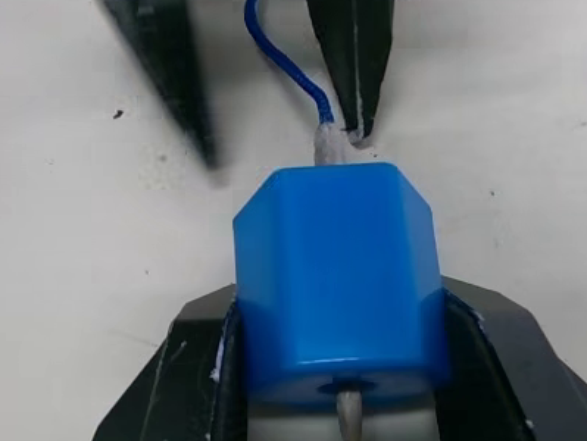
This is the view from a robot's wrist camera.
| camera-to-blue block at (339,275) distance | 78 millimeters |
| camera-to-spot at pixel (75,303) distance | 105 millimeters |
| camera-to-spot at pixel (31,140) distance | 123 millimeters |
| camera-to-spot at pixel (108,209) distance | 114 millimeters |
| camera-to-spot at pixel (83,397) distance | 96 millimeters |
